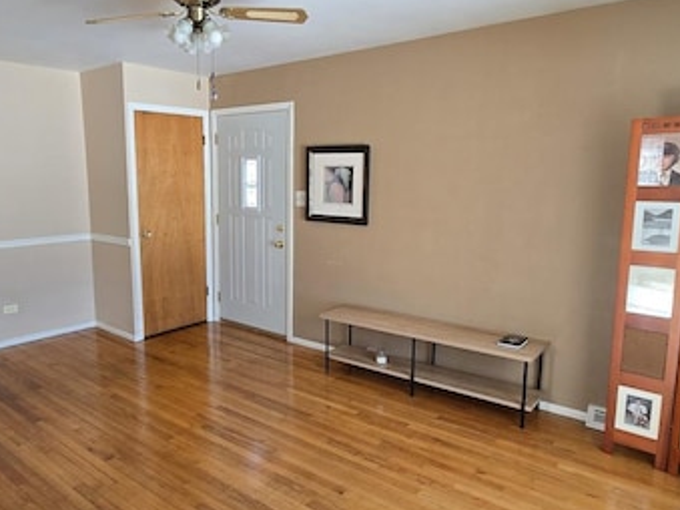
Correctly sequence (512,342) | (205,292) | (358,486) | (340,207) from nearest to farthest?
(358,486) → (512,342) → (340,207) → (205,292)

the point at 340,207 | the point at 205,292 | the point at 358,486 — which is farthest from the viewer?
the point at 205,292

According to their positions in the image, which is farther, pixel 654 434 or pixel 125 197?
pixel 125 197

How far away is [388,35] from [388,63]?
0.28 meters

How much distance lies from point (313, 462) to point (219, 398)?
3.32 ft

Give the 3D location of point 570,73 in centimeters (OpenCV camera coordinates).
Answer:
(135, -109, 313)

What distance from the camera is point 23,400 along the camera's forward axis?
335 cm

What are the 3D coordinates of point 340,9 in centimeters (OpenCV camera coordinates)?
(-2, -143, 293)

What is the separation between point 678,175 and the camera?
104 inches

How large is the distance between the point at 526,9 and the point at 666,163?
1.18 m

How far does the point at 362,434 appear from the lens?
3082mm

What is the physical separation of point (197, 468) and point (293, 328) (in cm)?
209

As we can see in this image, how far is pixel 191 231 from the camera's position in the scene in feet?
16.4

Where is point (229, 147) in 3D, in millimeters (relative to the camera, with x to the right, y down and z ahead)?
(-1097, -1053, 4865)

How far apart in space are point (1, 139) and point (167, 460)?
128 inches

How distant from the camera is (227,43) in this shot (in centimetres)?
359

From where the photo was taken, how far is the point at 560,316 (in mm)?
3326

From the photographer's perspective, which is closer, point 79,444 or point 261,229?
point 79,444

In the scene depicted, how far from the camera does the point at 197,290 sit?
202 inches

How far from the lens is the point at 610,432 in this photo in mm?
2948

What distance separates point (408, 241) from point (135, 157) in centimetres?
251

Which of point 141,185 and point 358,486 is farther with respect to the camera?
point 141,185

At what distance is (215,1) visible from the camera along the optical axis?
7.99 feet
